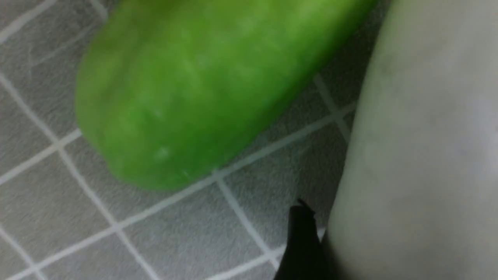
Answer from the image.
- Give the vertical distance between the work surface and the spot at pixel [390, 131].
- 0.044 metres
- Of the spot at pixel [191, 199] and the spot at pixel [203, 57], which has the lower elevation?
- the spot at pixel [191, 199]
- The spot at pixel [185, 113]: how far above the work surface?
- 0.031 metres
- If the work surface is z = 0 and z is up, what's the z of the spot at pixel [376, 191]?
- 0.044 metres
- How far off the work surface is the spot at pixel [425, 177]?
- 0.050 metres
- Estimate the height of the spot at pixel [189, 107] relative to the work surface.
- 0.031 metres
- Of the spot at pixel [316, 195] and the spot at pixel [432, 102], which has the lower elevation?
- the spot at pixel [316, 195]
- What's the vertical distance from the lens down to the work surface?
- 0.119 metres
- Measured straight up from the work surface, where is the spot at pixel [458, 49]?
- 0.048 metres
